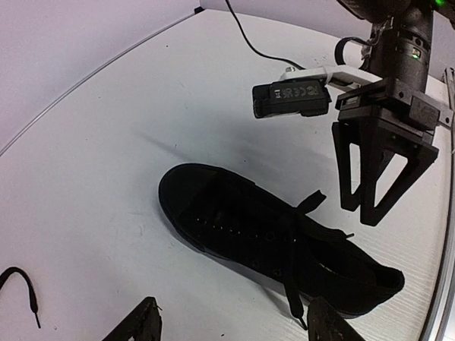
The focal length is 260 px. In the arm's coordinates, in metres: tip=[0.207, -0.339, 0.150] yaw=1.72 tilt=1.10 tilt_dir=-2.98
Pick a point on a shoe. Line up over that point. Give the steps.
Shoe: at (233, 220)
Spot straight below the gripper: (240, 331)
Offset right in the picture ~ -0.005 m
Offset up in the picture ~ 0.092 m
Picture right, in the arm's axes = (cos(yaw), sin(yaw)) = (cos(1.72), sin(1.72)) = (-0.149, 0.989)
Picture up, in the arm's axes = (-sin(yaw), cos(yaw)) = (-0.989, -0.149)
Move = offset right * picture right + offset up * picture up = -0.005 * (-0.149, 0.989) + 0.092 * (-0.989, -0.149) = (-0.090, -0.019) m
Goal = tip + move = (0.207, -0.339) + (-0.090, -0.019) = (0.117, -0.358) m
Length of the move = sqrt((-0.090)**2 + (-0.019)**2) = 0.092 m
Lined up before the move (within 0.02 m)? 0.092 >= 0.02, so no
